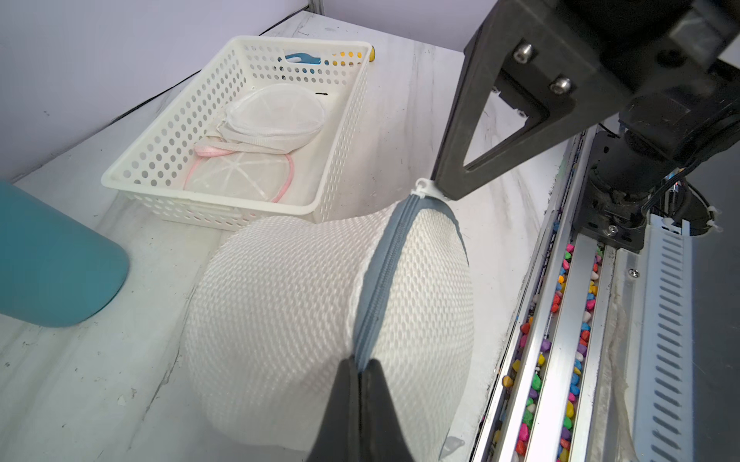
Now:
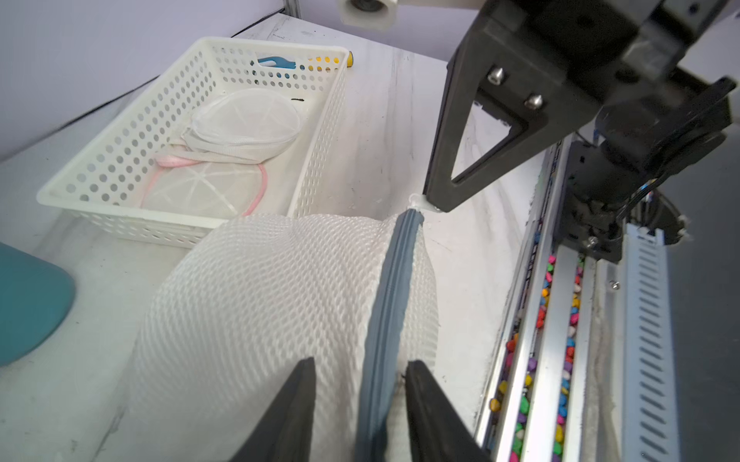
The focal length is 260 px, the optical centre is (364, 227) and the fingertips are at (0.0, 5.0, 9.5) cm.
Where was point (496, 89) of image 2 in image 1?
[521, 70]
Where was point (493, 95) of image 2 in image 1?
[515, 78]
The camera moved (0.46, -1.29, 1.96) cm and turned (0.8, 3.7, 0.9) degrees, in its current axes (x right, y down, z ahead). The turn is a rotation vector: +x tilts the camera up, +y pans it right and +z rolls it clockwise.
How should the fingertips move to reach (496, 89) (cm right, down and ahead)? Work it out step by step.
In image 1: (521, 70)
Lens distortion: small, but non-square pixels can throw off triangulation
Estimated depth ≈ 12.9 cm
Right of the camera ≈ 6.6 cm
Down from the camera ≈ -6.4 cm
From the fingertips = (right, down, depth) − fingertips = (6.6, -6.4, 12.9) − (0.0, 5.0, 9.5) = (6.6, -11.4, 3.4) cm
Between the fingers? no
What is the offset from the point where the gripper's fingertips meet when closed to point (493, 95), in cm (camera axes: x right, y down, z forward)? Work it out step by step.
In image 1: (515, 78)
Lens distortion: small
Corrected for the turn = (515, 78) rotated by (-0.8, -3.7, -0.9) degrees = (490, 86)
Disparity in y = 86 − 95 = -9 px, too small to triangulate
Estimated depth ≈ 13.4 cm
Right of the camera ≈ 6.7 cm
Down from the camera ≈ -6.4 cm
From the fingertips = (right, down, depth) − fingertips = (6.7, -6.4, 13.4) − (0.0, 5.0, 9.5) = (6.7, -11.4, 3.9) cm
Between the fingers? no
